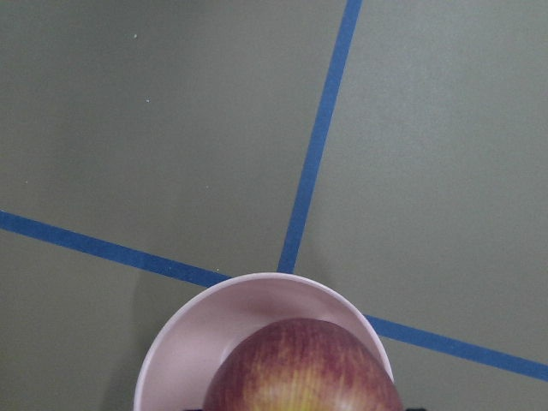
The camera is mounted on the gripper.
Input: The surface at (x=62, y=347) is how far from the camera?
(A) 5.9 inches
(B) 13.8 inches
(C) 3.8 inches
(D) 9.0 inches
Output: (D) 9.0 inches
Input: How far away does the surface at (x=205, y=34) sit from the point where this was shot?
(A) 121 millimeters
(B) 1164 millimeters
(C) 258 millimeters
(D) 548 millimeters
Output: (C) 258 millimeters
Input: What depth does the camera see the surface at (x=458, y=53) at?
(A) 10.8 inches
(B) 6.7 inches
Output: (A) 10.8 inches
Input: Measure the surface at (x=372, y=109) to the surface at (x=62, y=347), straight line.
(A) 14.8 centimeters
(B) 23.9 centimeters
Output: (B) 23.9 centimeters
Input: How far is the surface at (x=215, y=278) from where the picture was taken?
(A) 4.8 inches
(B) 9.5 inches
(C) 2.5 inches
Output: (B) 9.5 inches
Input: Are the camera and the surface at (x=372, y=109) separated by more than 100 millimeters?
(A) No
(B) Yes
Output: (B) Yes
